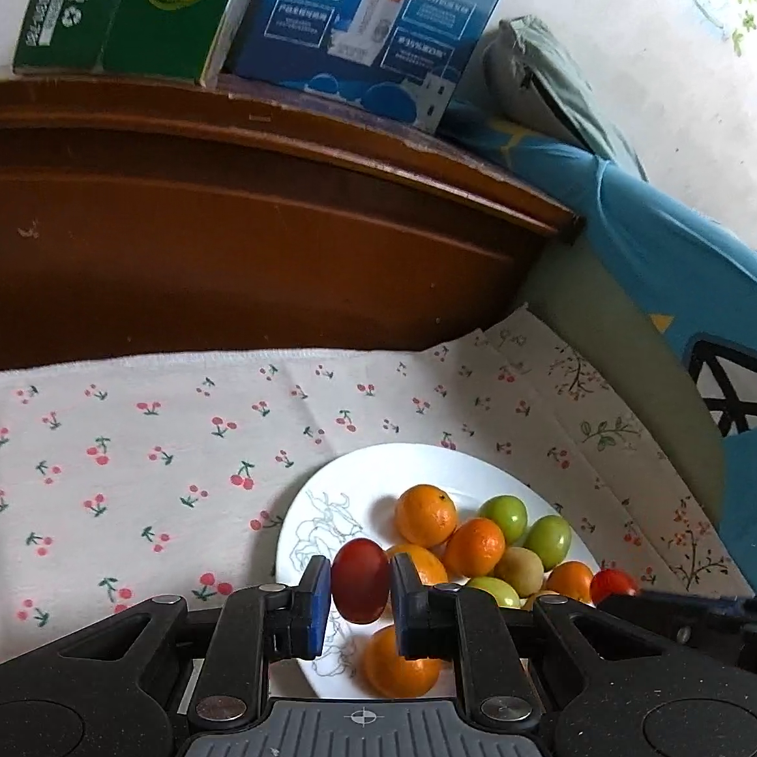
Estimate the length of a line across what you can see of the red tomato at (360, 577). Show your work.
Real span ≈ 2.6 cm
Opposite edges: (360, 538), (360, 623)
Apparent span = 623 − 538 = 85 px
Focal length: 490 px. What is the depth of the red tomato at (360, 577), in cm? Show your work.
Distance = focal length × real span / apparent span = 490 × 2.6 / 85 = 15.0 cm
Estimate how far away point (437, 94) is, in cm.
40.4
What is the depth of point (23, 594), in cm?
15.7
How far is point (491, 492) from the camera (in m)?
0.30
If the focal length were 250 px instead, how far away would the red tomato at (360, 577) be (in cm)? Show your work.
Distance = focal length × real span / apparent span = 250 × 2.6 / 85 = 7.6 cm
